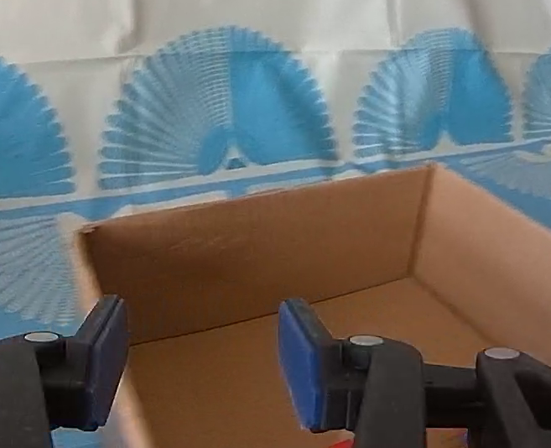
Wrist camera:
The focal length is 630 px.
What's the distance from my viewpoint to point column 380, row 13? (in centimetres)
Roughly 69.9 cm from the viewpoint.
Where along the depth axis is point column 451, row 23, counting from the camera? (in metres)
0.743 m from the camera.
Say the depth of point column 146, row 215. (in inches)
15.0 in or so.
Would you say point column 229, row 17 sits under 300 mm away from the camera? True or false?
False
